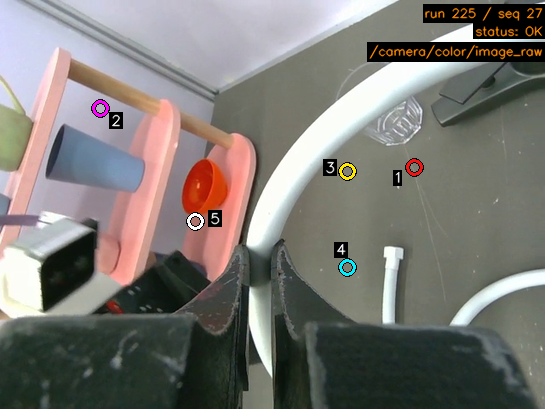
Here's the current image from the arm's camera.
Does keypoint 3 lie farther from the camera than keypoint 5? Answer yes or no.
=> No
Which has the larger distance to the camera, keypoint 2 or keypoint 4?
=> Keypoint 2
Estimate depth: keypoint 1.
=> 42.3 centimetres
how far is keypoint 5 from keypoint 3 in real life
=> 37.4 centimetres
